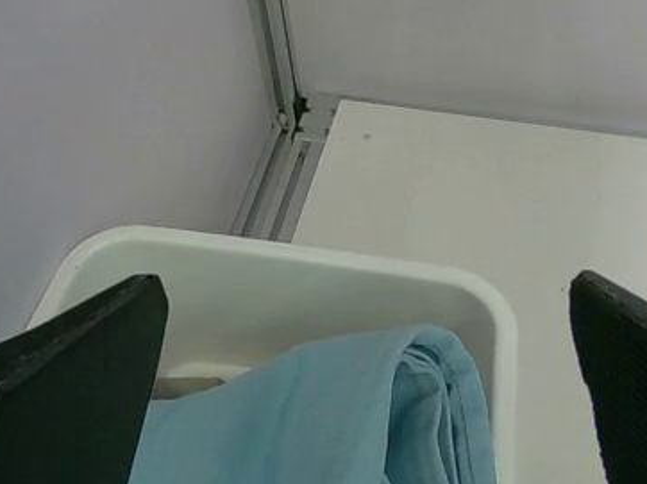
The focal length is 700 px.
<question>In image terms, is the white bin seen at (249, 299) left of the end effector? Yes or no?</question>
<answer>yes</answer>
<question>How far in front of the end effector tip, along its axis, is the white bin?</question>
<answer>167 mm</answer>
